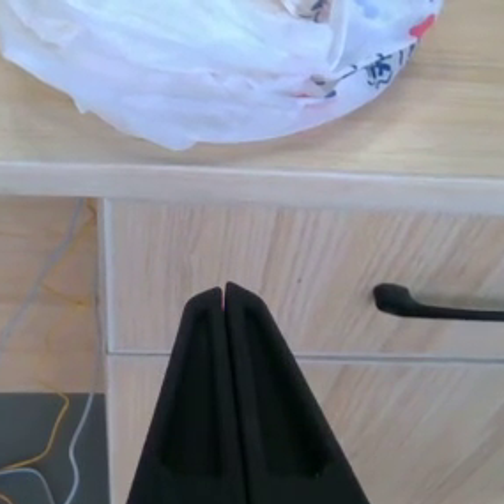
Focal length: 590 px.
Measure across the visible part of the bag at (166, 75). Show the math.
Actual size ≈ 18.5 cm
Edge pixels: (34, 75), (397, 75)
Size in pixels = 397 - 34 = 363 px
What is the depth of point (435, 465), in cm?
51.5
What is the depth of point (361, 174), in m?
0.28
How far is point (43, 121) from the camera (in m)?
0.28
